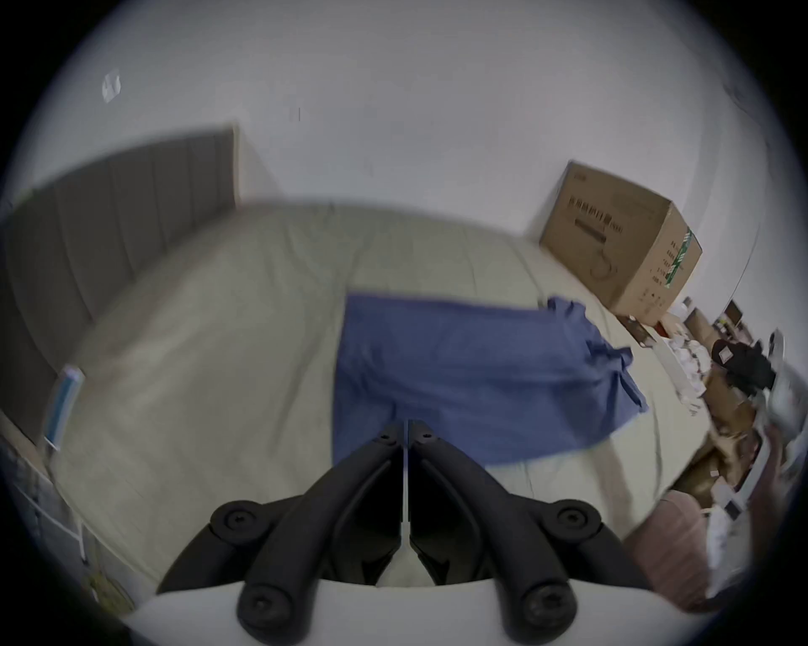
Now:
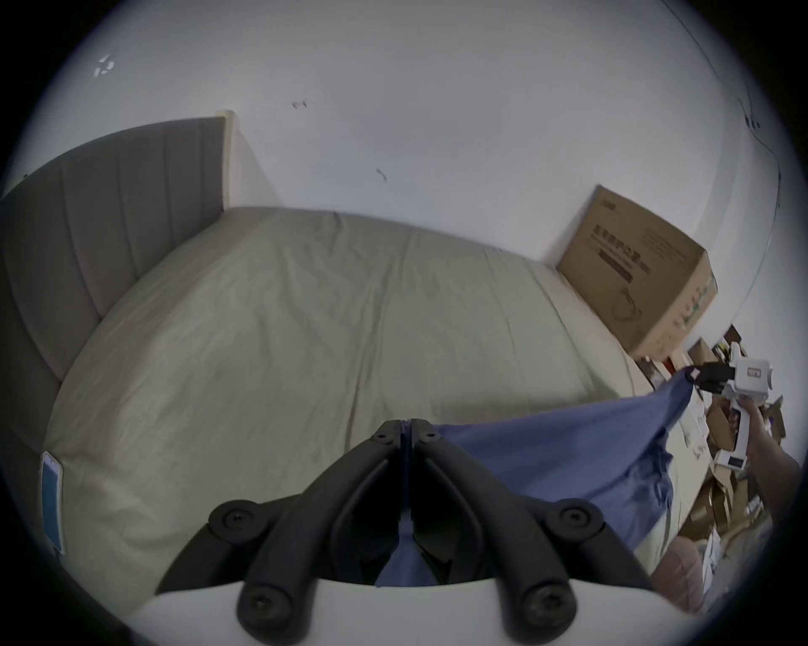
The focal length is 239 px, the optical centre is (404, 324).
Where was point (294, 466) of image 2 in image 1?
[284, 344]
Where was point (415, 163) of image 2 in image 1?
[397, 154]
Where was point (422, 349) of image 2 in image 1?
[392, 282]
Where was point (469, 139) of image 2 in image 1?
[442, 130]
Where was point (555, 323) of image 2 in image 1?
[524, 276]
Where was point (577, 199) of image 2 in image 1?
[551, 175]
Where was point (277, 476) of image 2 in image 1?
[270, 350]
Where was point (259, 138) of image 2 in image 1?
[264, 141]
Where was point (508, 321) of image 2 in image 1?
[474, 270]
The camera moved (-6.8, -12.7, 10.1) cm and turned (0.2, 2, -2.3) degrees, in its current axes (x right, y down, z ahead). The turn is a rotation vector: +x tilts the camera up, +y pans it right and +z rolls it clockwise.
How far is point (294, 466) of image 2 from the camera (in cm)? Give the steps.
Match in image 1: (284, 344)
Lens distortion: too large to triangulate
Depth ≈ 20.6 cm
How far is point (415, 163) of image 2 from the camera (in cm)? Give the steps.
Match in image 1: (397, 154)
Lens distortion: too large to triangulate
Depth ≈ 71.7 cm
